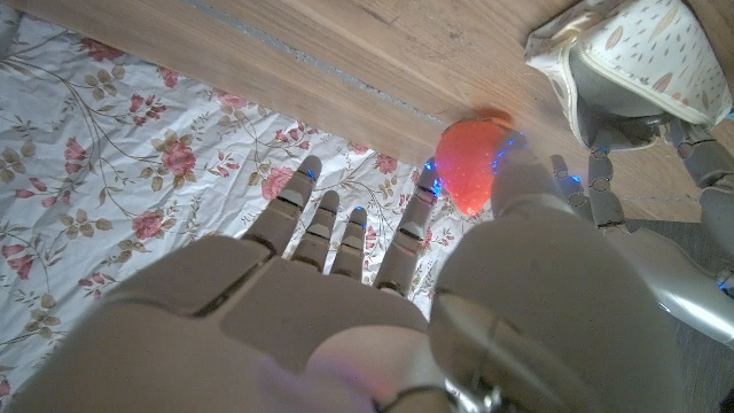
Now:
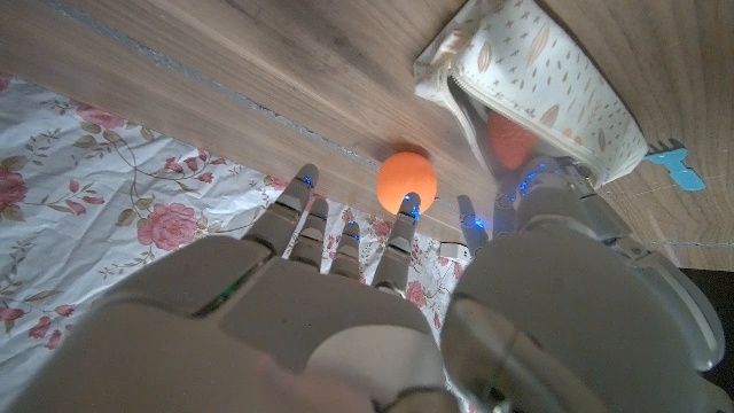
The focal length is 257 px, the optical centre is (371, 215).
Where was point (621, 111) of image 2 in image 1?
[719, 74]
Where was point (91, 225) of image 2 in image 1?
[232, 185]
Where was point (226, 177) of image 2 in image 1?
[318, 144]
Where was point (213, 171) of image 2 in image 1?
[309, 140]
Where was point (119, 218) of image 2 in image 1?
[250, 179]
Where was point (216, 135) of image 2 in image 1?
[318, 110]
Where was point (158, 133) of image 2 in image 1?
[269, 110]
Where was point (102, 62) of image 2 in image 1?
[254, 61]
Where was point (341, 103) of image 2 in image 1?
[440, 80]
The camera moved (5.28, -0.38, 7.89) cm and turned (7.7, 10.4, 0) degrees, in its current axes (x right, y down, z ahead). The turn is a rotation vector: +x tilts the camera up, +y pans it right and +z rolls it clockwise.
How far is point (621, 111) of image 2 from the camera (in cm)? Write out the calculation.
Match in image 1: (719, 74)
Lens distortion: small, but non-square pixels can throw off triangulation
Estimated depth ~ 17.4 cm
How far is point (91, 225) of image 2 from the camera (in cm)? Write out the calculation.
Match in image 1: (232, 185)
Lens distortion: small
Corrected for the turn = (232, 185) rotated by (-7.7, -10.4, 0) degrees = (166, 218)
Disparity in x = 166 - 91 = 75 px
Pixels from centre = 166 - 371 = -205 px
Depth = (focal length * move right - pixels from centre * move ahead) / disparity = (257 * 5.28 - (-205) * 7.89) / 75 = (1356.96 - (-1617.45)) / 75 = 2974.41 / 75 = 39.7 cm
